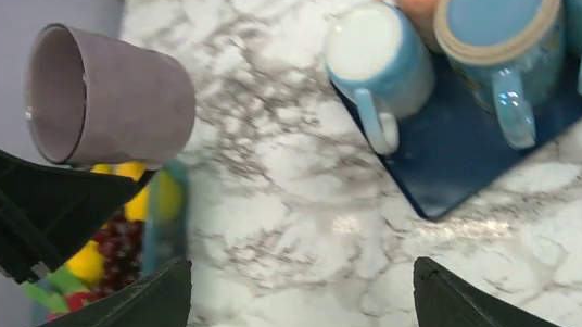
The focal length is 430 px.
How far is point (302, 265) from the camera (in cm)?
48.6
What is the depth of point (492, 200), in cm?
38.9
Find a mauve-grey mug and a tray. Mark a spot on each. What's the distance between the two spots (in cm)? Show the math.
Mauve-grey mug: at (110, 101), depth ≈ 26.1 cm
Tray: at (452, 153), depth ≈ 41.1 cm
Difference across the image ≈ 25.8 cm
Depth difference = 41.1 - 26.1 = 15.0 cm
Distance = √(difference across the image² + depth difference²) = √(25.8² + 15.0²) = 29.8 cm
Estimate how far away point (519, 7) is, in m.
0.285
